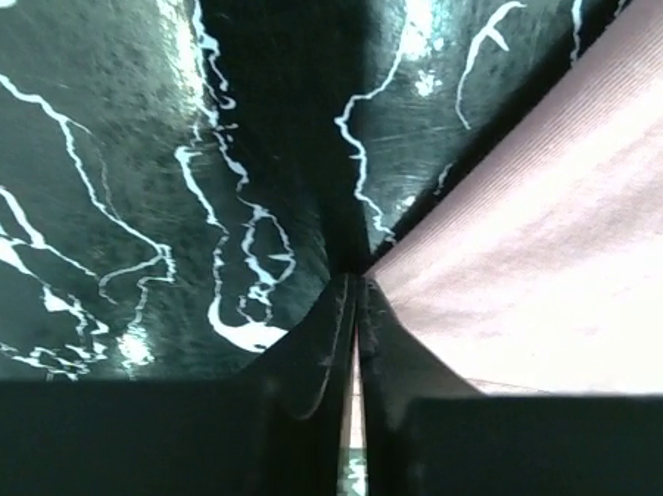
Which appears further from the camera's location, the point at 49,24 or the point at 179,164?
the point at 179,164

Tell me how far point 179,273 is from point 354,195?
0.159ft

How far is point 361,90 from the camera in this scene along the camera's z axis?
110 mm

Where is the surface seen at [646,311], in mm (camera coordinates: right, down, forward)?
(90, 18, 161)

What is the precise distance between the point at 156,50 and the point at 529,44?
0.226 feet

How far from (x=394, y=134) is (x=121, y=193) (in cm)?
5.9

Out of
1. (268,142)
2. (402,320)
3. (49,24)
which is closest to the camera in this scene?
(49,24)

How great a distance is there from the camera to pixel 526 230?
0.442 feet

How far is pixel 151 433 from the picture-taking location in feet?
0.110

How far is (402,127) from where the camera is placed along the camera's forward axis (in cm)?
11.7

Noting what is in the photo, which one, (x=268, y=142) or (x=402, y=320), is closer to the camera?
(x=268, y=142)

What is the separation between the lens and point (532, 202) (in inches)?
5.04

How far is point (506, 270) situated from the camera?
14.4 cm

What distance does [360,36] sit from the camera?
102 millimetres

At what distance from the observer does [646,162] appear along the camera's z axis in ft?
0.401

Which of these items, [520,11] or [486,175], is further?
[486,175]

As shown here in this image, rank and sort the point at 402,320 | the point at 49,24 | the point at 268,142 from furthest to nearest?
the point at 402,320 > the point at 268,142 > the point at 49,24

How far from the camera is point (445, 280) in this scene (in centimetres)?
14.6

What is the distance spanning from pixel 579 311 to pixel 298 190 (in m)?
0.088

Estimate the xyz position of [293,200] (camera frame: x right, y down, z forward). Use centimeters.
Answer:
(-0.8, -1.1, 12.9)

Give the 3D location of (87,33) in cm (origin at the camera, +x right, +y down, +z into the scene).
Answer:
(-4.2, -3.7, 9.9)

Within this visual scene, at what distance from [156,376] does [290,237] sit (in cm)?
7.0

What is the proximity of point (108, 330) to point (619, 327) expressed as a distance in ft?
0.473
